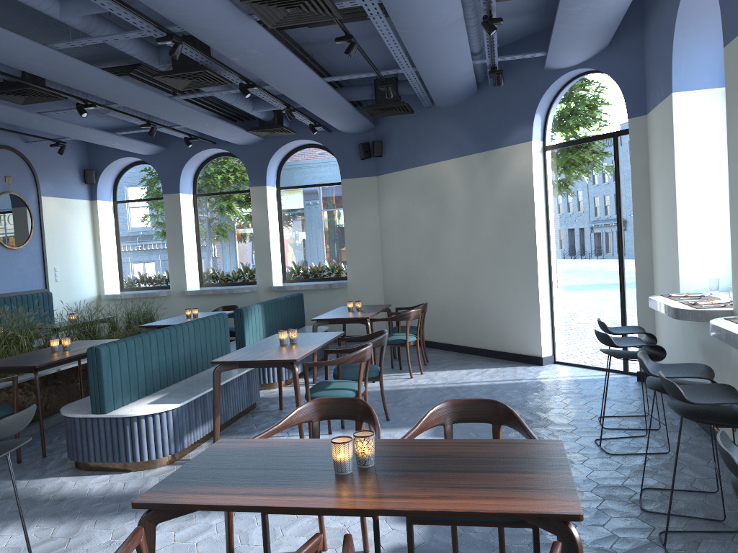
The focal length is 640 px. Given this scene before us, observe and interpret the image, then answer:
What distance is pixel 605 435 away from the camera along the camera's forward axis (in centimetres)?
488

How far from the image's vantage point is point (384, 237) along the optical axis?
10267 millimetres

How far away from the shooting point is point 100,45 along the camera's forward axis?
6879mm

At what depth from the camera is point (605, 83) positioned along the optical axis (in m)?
6.89

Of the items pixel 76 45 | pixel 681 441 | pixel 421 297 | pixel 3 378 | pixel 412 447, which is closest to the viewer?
pixel 412 447

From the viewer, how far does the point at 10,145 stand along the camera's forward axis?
959cm

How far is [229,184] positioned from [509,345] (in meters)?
5.95

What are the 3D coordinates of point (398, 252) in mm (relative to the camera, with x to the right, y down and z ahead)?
(456, -377, 9982)

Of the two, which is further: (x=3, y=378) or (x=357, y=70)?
(x=357, y=70)

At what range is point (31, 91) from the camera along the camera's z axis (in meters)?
6.97

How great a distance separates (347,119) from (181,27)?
163 inches

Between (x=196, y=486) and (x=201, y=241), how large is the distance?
383 inches

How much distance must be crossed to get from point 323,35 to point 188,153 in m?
4.77

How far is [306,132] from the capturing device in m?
10.5

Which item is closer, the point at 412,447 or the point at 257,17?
the point at 412,447

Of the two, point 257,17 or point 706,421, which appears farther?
point 257,17

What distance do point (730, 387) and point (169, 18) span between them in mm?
4594

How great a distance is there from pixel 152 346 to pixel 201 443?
2.95 ft

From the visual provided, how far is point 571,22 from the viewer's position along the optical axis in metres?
5.59

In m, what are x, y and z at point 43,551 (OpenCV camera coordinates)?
(-1.79, 1.51, 3.51)

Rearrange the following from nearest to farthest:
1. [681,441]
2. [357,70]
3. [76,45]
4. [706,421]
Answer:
[706,421] < [681,441] < [76,45] < [357,70]

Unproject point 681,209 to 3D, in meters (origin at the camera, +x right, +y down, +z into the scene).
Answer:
(2.63, -0.56, 5.38)

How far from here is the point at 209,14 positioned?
484cm
